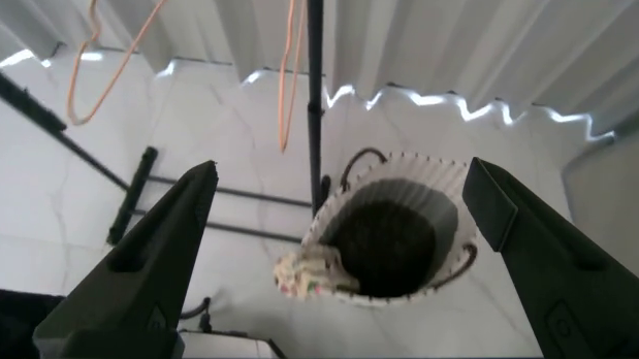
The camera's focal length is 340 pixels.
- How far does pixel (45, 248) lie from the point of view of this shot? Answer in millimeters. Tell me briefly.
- Roughly 1195 millimeters.
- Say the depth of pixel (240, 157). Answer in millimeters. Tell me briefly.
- Approximately 1369 millimeters.
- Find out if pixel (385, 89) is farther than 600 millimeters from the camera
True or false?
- True.
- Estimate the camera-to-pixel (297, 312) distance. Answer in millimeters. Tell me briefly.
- Depth: 1136 millimeters.
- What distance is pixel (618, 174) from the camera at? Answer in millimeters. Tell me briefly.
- 1138 millimeters or so.
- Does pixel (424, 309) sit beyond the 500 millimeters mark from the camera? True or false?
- True.
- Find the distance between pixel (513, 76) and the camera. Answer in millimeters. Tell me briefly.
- 1284 millimeters from the camera.
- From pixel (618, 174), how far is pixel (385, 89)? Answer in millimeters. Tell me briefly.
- Looks like 909 millimeters.
